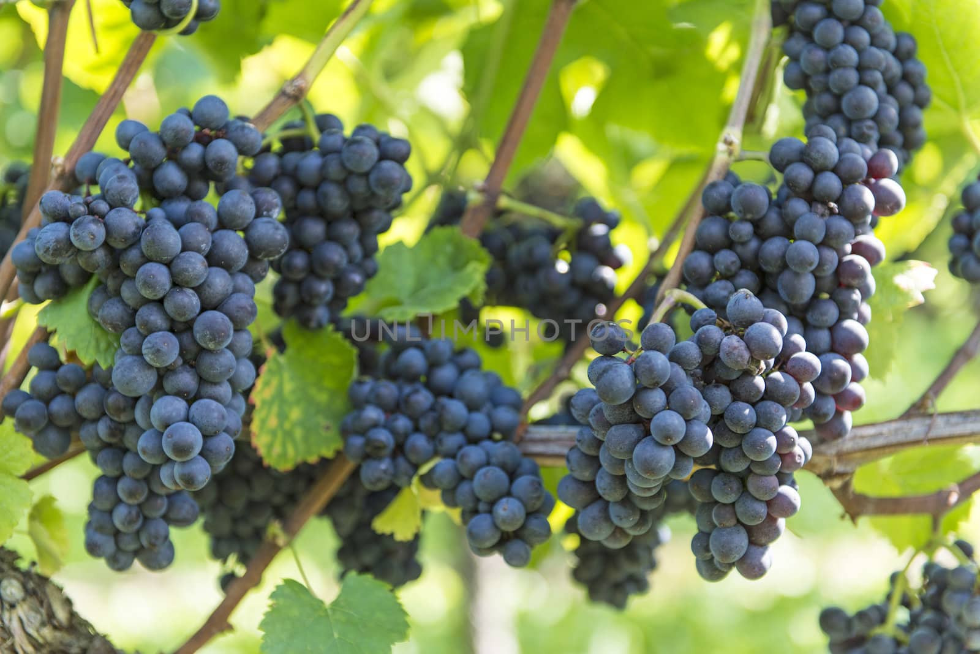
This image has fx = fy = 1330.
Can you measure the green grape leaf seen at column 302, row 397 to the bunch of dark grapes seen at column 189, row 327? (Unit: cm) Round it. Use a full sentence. The vector from the green grape leaf seen at column 302, row 397 to the bunch of dark grapes seen at column 189, row 327 has a length of 11cm.
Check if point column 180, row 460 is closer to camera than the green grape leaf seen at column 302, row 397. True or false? True.
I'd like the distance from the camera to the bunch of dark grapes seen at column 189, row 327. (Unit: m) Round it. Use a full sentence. Measured from the camera, the bunch of dark grapes seen at column 189, row 327 is 0.49m away.
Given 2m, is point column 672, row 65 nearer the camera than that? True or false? True.
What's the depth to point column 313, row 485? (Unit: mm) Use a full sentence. From where the picture was taken, point column 313, row 485 is about 607mm away.
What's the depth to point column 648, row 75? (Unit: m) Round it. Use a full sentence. The distance from the camera to point column 648, row 75 is 0.71m.
